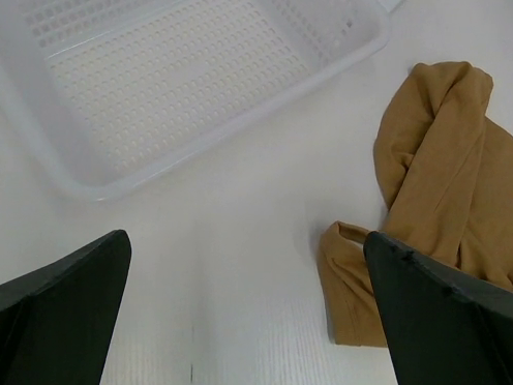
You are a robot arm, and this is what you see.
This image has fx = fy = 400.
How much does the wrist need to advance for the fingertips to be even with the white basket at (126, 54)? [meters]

About 0.339 m, forward only.

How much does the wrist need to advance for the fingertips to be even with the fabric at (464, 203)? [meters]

About 0.182 m, forward only.

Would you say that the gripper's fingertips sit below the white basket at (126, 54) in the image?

Yes.

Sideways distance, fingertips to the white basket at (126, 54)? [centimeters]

Close to 15.0 cm to the left.

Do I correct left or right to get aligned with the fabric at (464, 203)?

That's right.

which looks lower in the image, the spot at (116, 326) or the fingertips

In the image, the spot at (116, 326) appears lower than the fingertips.

